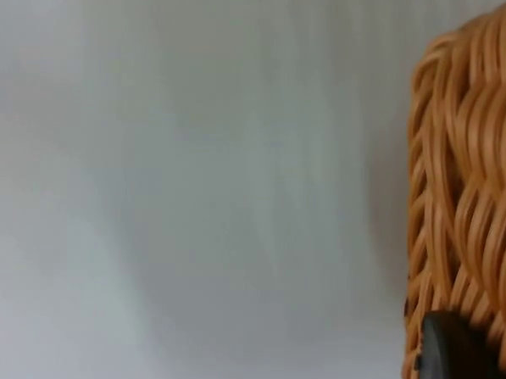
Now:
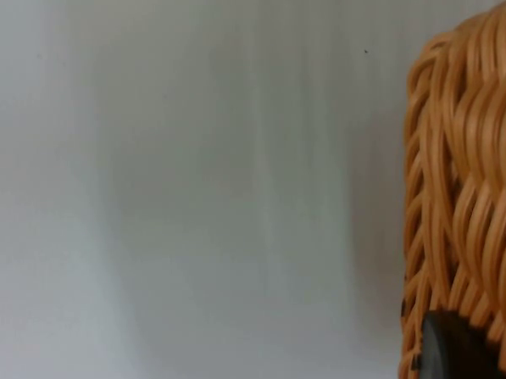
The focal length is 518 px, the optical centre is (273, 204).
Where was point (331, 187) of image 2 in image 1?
[248, 260]
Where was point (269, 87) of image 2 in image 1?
[162, 186]
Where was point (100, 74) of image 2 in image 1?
out of view
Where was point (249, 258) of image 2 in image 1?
[172, 336]
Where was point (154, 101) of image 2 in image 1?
[47, 222]
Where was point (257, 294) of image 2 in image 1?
[186, 365]
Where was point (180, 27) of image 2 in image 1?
[59, 154]
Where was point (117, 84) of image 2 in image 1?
[8, 216]
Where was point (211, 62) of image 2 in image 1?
[97, 177]
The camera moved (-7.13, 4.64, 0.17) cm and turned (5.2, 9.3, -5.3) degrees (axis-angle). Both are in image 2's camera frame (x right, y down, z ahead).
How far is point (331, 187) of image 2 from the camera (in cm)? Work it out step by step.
Match in image 1: (248, 260)
Lens distortion: small
Without the rotation = (248, 260) rotated by (-5.2, -9.3, 5.3) degrees = (154, 303)
Disparity in x = 154 - 331 = -177 px
Pixels from centre = 154 - 273 = -119 px
Depth = (focal length * move right - pixels from centre * move ahead) / disparity = (518 * (-7.13) - (-119) * 0.17) / (-177) = (-3693.34 - (-20.23)) / (-177) = -3673.11 / (-177) = 20.8 cm
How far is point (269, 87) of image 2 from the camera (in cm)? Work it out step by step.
Match in image 1: (162, 186)
Lens distortion: small
Without the rotation = (162, 186) rotated by (-5.2, -9.3, 5.3) degrees = (70, 219)
Disparity in x = 70 - 269 = -199 px
Pixels from centre = 70 - 273 = -203 px
Depth = (focal length * move right - pixels from centre * move ahead) / disparity = (518 * (-7.13) - (-203) * 0.17) / (-199) = (-3693.34 - (-34.51)) / (-199) = -3658.83 / (-199) = 18.4 cm
